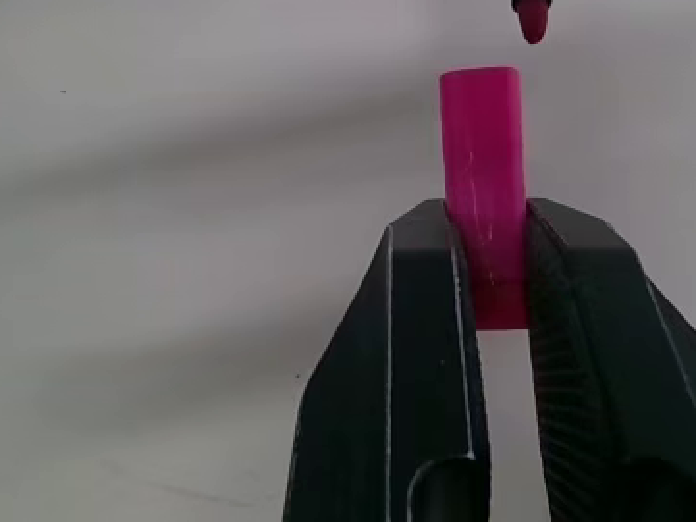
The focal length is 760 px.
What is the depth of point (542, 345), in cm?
8.1
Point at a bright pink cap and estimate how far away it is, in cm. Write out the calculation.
Position in the image: (481, 101)
Edge pixels: (478, 70), (494, 328)
Size in pixels = √((494 − 478)² + (328 − 70)²) = 258 px
Actual size ≈ 3.3 cm
Distance = focal length × actual size ÷ size in pixels = 760 × 3.3 ÷ 258 = 9.7 cm
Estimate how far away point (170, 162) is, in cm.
15.8
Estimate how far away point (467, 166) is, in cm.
9.5
